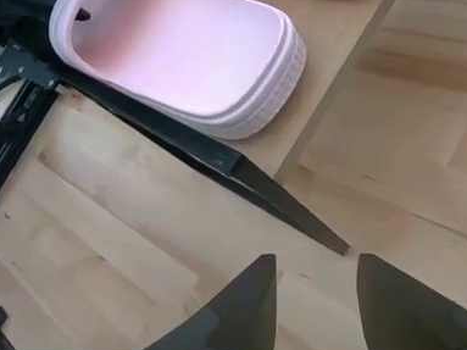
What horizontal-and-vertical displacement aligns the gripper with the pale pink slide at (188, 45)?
Just 7.0 centimeters left and 5.9 centimeters up.

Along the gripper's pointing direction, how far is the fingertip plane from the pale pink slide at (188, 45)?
Something like 15.9 centimeters.

